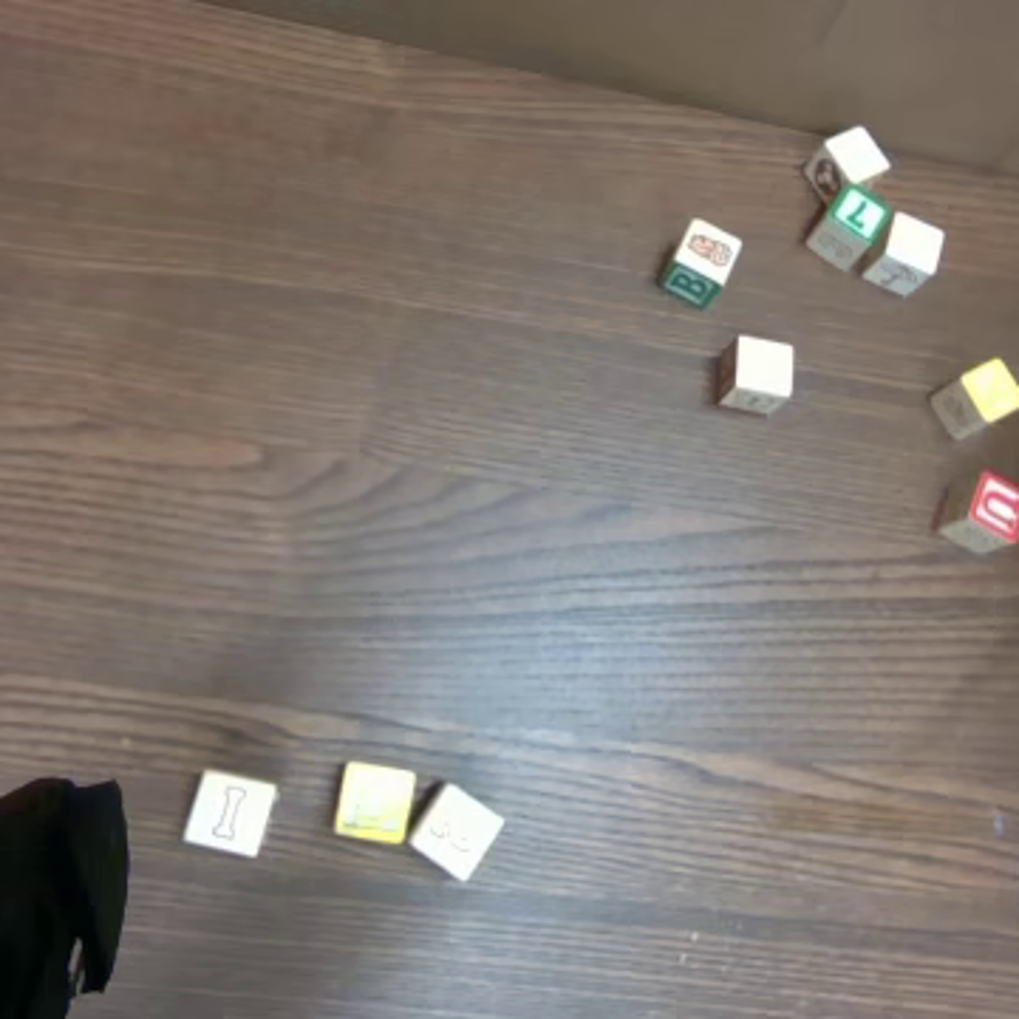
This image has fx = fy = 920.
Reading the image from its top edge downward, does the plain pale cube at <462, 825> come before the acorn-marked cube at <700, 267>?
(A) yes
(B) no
B
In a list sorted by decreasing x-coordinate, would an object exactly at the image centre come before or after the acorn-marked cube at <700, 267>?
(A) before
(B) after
B
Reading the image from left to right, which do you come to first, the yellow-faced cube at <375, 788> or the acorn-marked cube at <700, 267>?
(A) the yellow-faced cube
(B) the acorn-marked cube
A
